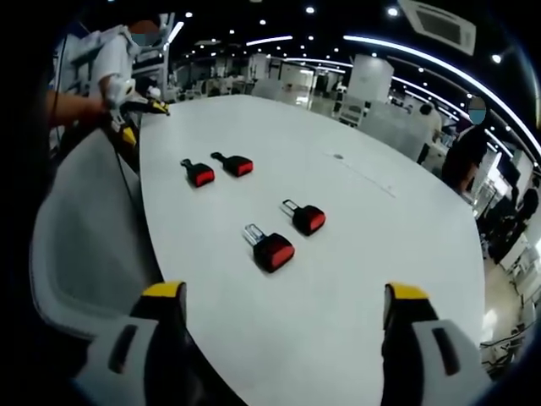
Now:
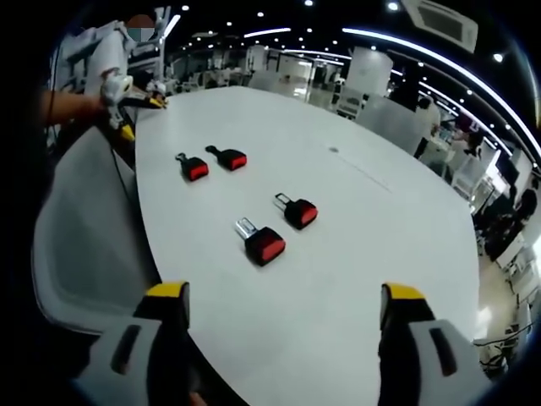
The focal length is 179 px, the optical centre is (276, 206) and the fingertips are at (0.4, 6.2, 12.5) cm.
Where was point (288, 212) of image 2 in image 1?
[296, 218]
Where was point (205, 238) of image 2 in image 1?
[212, 244]
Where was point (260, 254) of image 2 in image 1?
[269, 260]
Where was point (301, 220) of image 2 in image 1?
[309, 226]
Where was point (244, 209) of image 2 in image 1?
[251, 215]
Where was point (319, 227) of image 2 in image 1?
[327, 234]
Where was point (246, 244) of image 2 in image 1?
[254, 251]
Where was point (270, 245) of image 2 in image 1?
[280, 251]
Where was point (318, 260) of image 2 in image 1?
[327, 266]
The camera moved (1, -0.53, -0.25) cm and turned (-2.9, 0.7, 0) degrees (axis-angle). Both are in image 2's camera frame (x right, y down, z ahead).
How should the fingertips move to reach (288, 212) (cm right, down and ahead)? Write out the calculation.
Same point in image 1: (296, 218)
Lens distortion: small
Corrected for the turn = (296, 218) rotated by (2.9, -0.7, 0) degrees = (294, 209)
Parallax in x = 294 - 288 = 6 px, too small to triangulate
Depth ≈ 32.3 cm
Right of the camera ≈ 2.3 cm
Down from the camera ≈ 1.0 cm
Offset = (right, down, depth) - fingertips = (2.3, 1.0, 32.3) - (0.4, 6.2, 12.5) = (1.9, -5.2, 19.8) cm
Between the fingers? no
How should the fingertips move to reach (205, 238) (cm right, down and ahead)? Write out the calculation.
Same point in image 1: (212, 244)
Lens distortion: small
Corrected for the turn = (212, 244) rotated by (2.9, -0.7, 0) degrees = (210, 235)
Parallax in x = 210 - 205 = 5 px, too small to triangulate
Depth ≈ 27.9 cm
Right of the camera ≈ -11.7 cm
Down from the camera ≈ 5.2 cm
Offset = (right, down, depth) - fingertips = (-11.7, 5.2, 27.9) - (0.4, 6.2, 12.5) = (-12.1, -1.0, 15.4) cm
Between the fingers? no
